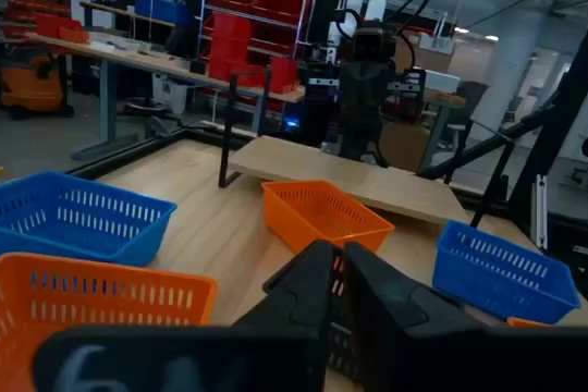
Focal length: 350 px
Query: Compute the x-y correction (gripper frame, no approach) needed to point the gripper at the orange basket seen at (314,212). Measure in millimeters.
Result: Left: 6 mm and down: 150 mm
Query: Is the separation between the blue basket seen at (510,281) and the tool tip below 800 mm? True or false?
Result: True
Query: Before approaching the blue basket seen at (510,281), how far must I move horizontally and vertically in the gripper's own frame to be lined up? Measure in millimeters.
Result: Right: 211 mm and down: 164 mm
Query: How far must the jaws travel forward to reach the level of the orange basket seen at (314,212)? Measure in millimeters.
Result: 407 mm
